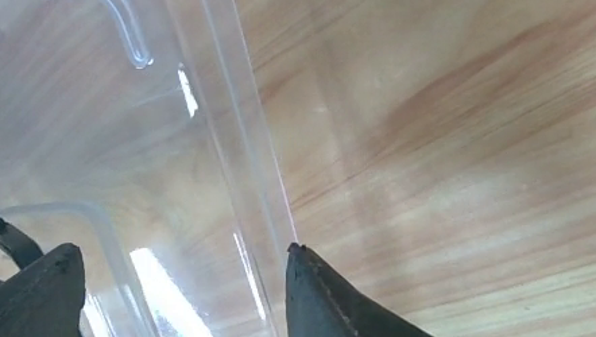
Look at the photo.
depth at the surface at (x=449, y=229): 16.8 cm
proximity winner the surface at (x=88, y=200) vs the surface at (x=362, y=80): the surface at (x=362, y=80)
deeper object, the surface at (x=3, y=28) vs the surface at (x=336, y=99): the surface at (x=3, y=28)
